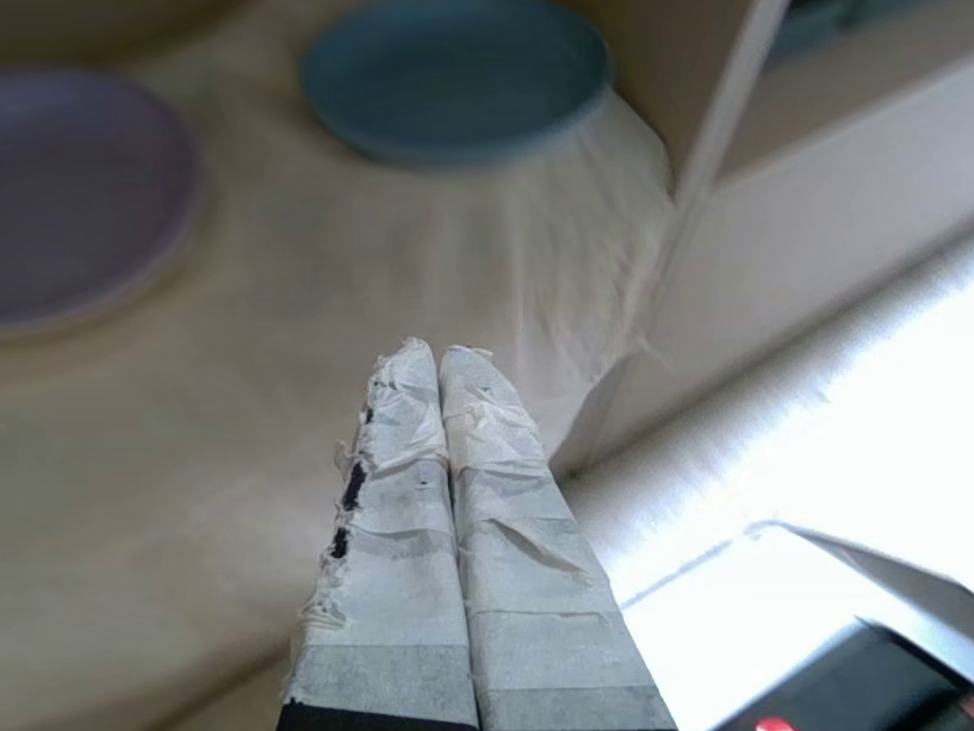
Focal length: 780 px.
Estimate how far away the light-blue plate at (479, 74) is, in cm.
50.2
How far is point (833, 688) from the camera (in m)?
0.531
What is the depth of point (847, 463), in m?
0.939
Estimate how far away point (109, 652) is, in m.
0.422
